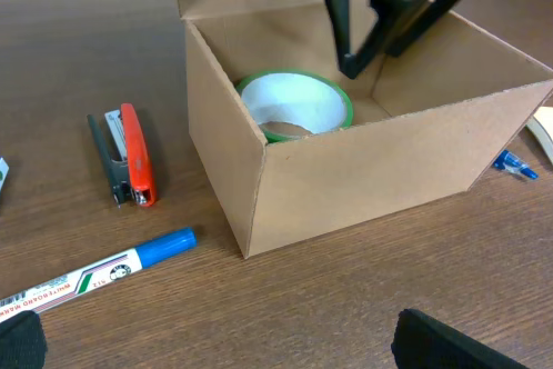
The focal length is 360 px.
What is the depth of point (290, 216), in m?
0.214
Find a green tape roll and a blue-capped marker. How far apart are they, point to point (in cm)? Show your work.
Green tape roll: at (288, 96), depth: about 28.1 cm
Blue-capped marker: at (61, 289), depth: about 20.9 cm
Difference in the image plane: about 19.7 cm
Depth difference = 28.1 - 20.9 = 7.2 cm
Distance = sqrt(difference in the image plane^2 + depth difference^2) = sqrt(19.7^2 + 7.2^2) = 21.0 cm
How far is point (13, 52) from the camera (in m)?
0.394
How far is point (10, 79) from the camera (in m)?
0.362
